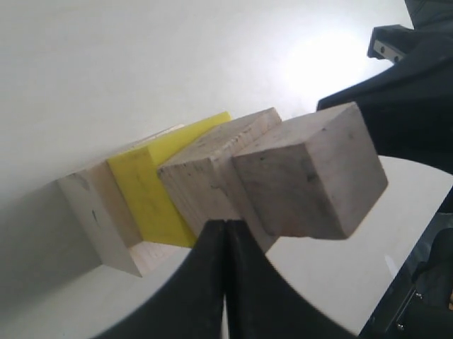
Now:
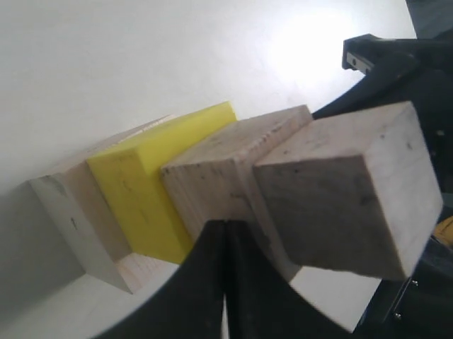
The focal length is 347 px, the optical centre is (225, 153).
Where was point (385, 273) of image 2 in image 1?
[333, 235]
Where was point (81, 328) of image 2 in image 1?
[96, 314]
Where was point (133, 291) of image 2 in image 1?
[143, 275]
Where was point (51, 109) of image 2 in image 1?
[78, 118]
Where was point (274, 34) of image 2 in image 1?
[280, 55]
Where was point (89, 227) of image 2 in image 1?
[107, 217]
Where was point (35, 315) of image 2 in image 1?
[56, 298]
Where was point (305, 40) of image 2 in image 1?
[310, 60]
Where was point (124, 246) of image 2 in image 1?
[136, 234]
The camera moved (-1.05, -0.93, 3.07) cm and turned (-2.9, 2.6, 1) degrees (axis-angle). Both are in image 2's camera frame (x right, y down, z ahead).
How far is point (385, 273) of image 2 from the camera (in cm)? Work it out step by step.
Same point in image 1: (333, 235)
Lens distortion: small
Without the rotation = (333, 235) rotated by (2.9, -2.6, -1) degrees = (316, 214)
Disparity in x = 316 - 385 = -69 px
Pixels from centre = 316 - 225 = 91 px
Depth = (focal length * move right - pixels from centre * move ahead) / disparity = (347 * (-1.05) - 91 * 3.07) / (-69) = (-364.35 - 279.37) / (-69) = -643.72 / (-69) = 9.3 cm
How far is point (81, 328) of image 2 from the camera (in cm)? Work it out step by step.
Same point in image 1: (96, 314)
Lens distortion: small
Without the rotation = (96, 314) rotated by (2.9, -2.6, -1) degrees = (84, 298)
Disparity in y = 298 - 328 = -30 px
Pixels from centre = 298 - 153 = 145 px
Depth = (focal length * move down - pixels from centre * move ahead) / disparity = (347 * (-0.93) - 145 * 3.07) / (-30) = (-322.71 - 445.15) / (-30) = -767.86 / (-30) = 25.6 cm
